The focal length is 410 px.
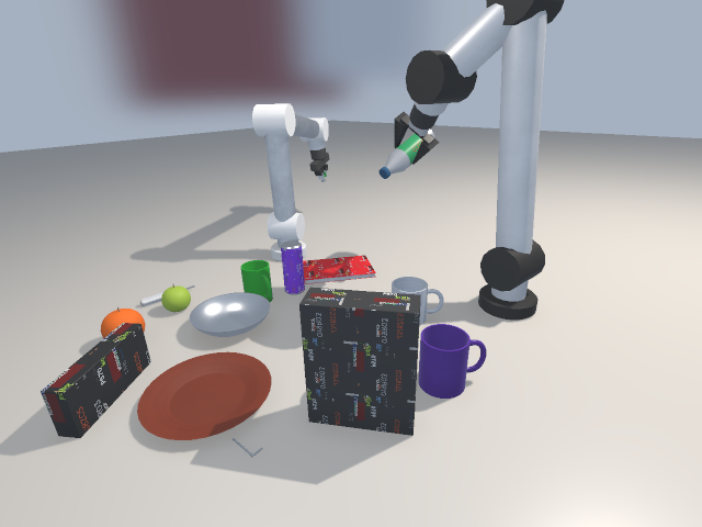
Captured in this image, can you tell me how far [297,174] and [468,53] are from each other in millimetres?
1876

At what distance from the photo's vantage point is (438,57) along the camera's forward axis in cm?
77.8

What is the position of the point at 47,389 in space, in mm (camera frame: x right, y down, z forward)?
(-453, 188, 609)

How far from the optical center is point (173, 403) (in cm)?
69.8

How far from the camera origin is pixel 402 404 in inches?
23.86

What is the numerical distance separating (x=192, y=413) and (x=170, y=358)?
187 millimetres

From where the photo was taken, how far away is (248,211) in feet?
5.922

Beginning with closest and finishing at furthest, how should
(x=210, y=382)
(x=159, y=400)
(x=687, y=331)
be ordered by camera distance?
(x=159, y=400)
(x=210, y=382)
(x=687, y=331)

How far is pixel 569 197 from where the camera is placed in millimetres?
1908

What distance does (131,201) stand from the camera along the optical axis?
2.016 meters

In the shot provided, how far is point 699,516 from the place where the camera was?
50.2cm

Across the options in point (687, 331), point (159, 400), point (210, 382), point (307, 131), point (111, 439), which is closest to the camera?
point (111, 439)

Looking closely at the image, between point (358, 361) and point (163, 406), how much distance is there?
35.4cm

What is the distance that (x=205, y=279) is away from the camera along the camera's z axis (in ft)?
3.817

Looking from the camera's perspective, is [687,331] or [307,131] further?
[307,131]

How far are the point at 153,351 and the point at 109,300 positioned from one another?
0.319 metres

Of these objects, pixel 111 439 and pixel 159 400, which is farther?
pixel 159 400

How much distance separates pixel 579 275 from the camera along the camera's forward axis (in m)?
1.136

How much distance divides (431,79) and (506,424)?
64.2 centimetres

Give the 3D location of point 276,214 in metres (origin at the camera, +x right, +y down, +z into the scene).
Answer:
(-0.224, -0.148, 1.234)

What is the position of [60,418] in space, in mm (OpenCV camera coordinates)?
(-444, 238, 624)

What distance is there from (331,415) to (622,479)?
0.411m
